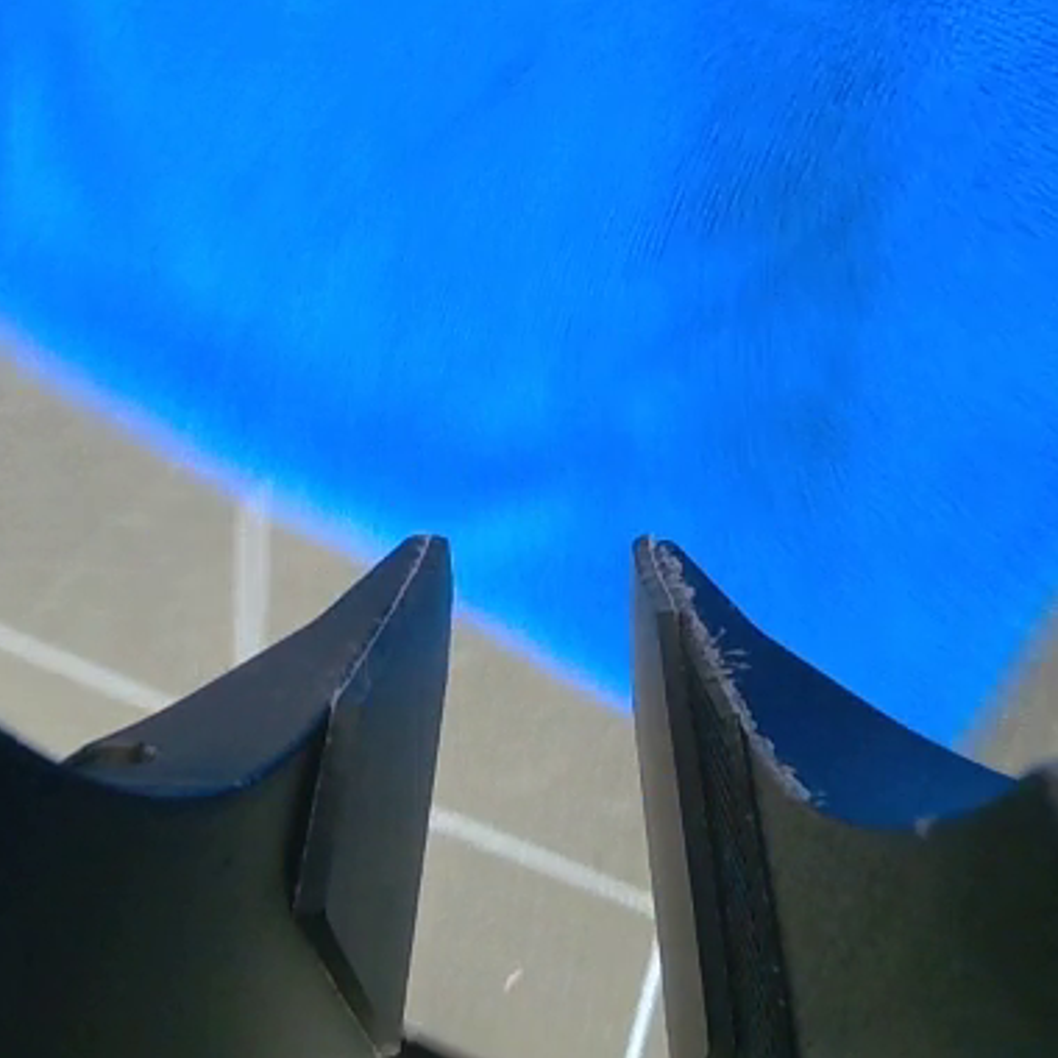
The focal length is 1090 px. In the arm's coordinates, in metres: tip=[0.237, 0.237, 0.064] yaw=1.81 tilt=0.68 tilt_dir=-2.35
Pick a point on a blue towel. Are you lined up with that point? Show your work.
Blue towel: pixel (783, 174)
Where the gripper would land if lowered straight down: (644, 467)
Error right in the picture ≈ 0.021 m
Error up in the picture ≈ 0.051 m
Picture right, in the arm's axes = (cos(yaw), sin(yaw)) = (cos(1.81), sin(1.81)) = (-0.237, 0.972)
Picture up, in the arm's axes = (-sin(yaw), cos(yaw)) = (-0.972, -0.237)
Move = error right · picture right + error up · picture up = 0.021 · (-0.237, 0.972) + 0.051 · (-0.972, -0.237) = (-0.055, 0.008) m
New position = tip + move = (0.237, 0.237) + (-0.055, 0.008) = (0.182, 0.245) m
Length of the move = √((-0.055)² + 0.008²) = 0.056 m
Lined up (within 0.02 m)? 0.056 ≥ 0.02, so no
